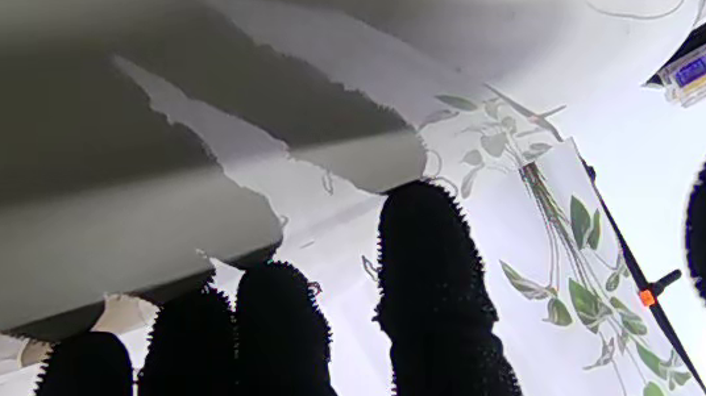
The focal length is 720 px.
camera proximity the point at [462, 367] vs the point at [635, 311] - the point at [462, 367]
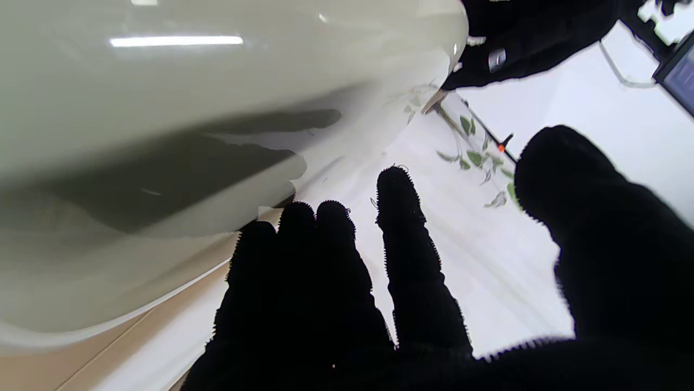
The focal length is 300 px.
camera proximity the point at [492, 144] vs the point at [474, 191] - the point at [474, 191]
